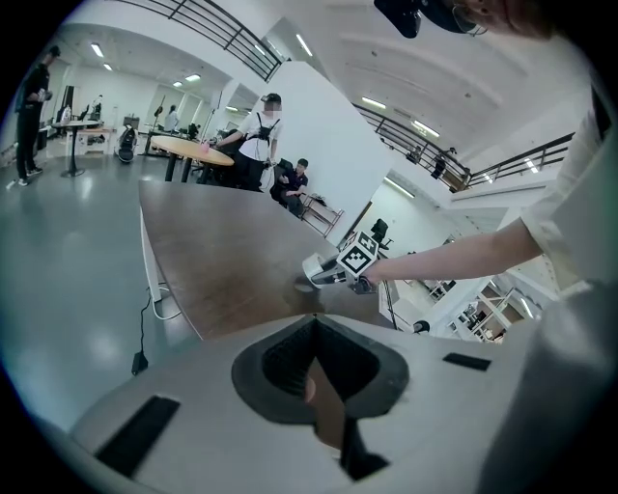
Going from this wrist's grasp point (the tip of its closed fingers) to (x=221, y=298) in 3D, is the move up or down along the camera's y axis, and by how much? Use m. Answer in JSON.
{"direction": "down", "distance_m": 0.064}

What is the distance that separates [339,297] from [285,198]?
2367 mm

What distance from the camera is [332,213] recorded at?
9.147ft

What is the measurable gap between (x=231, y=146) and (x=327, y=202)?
2.073 metres

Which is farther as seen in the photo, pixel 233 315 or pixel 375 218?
pixel 375 218

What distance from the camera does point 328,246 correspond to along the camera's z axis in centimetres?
88.8

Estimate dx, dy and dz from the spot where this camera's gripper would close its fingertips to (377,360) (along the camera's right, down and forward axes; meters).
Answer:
(0.023, 0.002, -0.056)

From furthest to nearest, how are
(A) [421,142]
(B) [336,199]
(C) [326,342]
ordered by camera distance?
(A) [421,142] > (B) [336,199] > (C) [326,342]

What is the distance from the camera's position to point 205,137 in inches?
97.92

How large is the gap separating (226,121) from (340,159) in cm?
433.2

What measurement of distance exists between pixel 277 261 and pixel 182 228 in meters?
0.317

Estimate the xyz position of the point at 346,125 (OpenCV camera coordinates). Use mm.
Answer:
(670, -2269, 2303)

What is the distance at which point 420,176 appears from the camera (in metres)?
3.227

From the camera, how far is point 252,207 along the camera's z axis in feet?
2.422

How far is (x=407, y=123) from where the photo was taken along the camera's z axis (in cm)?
339.4

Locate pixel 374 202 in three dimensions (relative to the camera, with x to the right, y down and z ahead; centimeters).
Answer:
(214.9, -142.5, 464.3)

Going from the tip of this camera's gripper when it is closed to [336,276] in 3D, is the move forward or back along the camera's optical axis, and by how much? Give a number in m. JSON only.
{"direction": "forward", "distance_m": 0.268}

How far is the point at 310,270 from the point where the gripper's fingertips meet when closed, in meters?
0.352

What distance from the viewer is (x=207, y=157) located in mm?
1139

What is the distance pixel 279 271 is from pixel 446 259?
0.449 meters

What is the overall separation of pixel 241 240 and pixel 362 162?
2.759m

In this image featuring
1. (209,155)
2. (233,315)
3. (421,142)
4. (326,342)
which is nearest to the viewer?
(326,342)

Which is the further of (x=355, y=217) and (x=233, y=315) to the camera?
(x=355, y=217)

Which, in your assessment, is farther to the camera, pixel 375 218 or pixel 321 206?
pixel 375 218

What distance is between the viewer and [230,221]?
0.520 meters

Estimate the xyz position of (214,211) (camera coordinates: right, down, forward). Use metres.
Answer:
(-0.381, -0.127, 0.507)

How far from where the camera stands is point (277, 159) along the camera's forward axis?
2848mm
